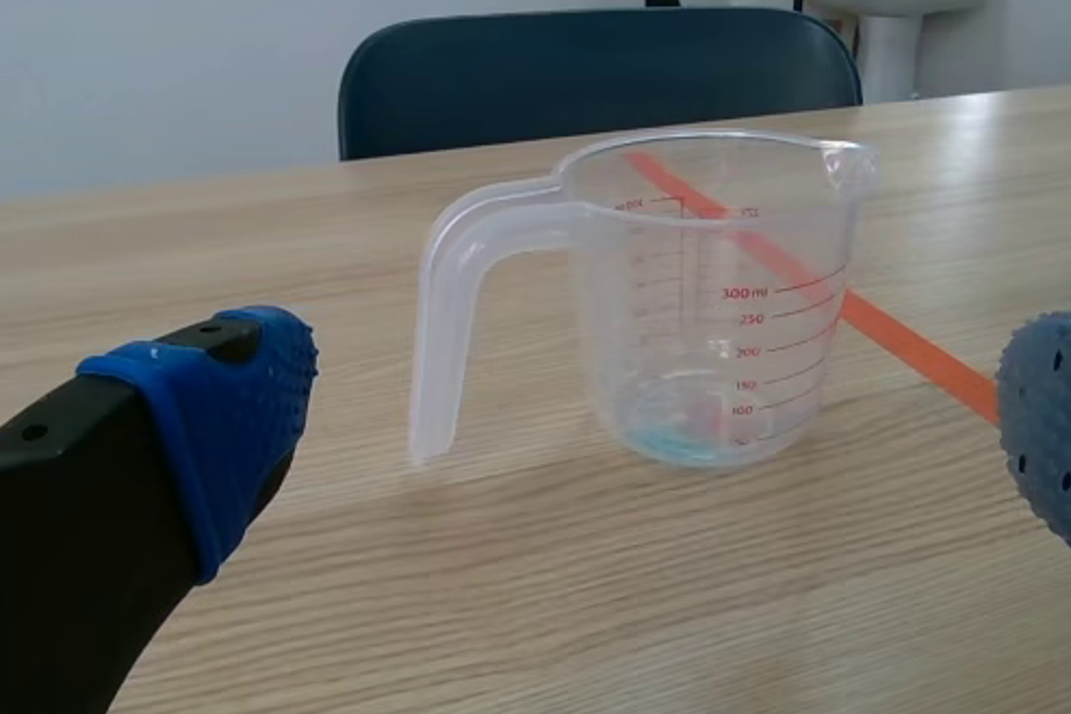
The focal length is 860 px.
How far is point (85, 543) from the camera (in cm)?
7.5
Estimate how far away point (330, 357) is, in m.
0.342
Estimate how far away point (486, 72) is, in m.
0.682
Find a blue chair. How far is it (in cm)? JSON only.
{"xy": [590, 68], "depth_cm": 70.3}
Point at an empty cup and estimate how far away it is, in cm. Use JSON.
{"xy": [710, 298], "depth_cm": 23.0}
